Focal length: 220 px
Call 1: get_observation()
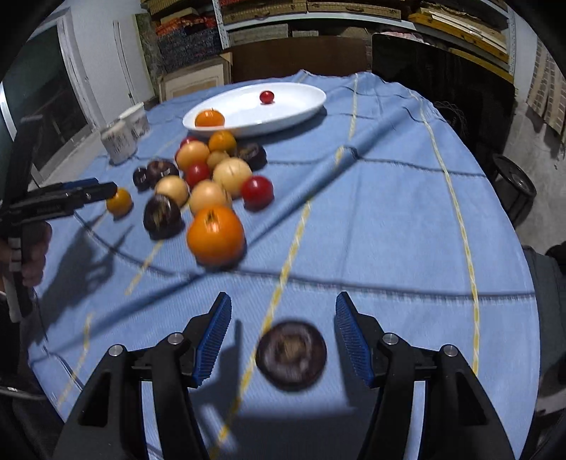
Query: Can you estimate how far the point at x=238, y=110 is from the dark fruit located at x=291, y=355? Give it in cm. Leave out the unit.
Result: 42.6
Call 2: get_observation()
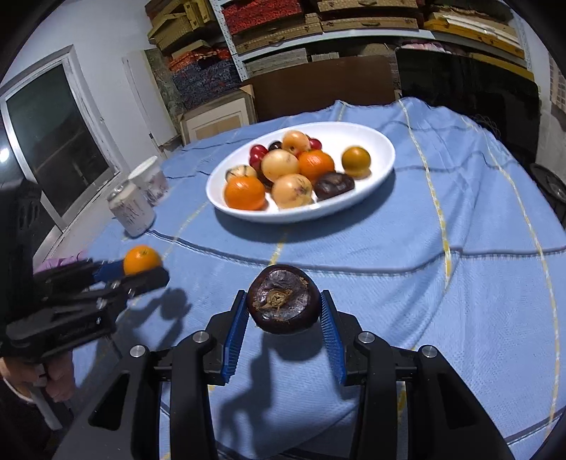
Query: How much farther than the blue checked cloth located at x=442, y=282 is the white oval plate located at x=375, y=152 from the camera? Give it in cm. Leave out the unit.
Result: 14.3
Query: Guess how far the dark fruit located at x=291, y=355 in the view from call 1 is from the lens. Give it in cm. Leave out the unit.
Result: 10.7
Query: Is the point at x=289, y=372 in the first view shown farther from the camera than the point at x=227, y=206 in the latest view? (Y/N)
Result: N
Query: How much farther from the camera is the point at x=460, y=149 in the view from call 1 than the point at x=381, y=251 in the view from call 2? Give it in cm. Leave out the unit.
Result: 5.2
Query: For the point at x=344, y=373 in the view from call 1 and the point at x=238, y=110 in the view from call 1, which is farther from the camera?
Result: point at x=238, y=110 in the view from call 1
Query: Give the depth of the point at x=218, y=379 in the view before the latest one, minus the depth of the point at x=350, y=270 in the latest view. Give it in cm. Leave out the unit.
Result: -5.6
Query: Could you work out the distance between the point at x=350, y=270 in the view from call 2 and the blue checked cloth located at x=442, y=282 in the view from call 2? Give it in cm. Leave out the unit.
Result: 7.7
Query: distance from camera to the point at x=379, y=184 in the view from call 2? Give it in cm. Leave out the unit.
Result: 19.6
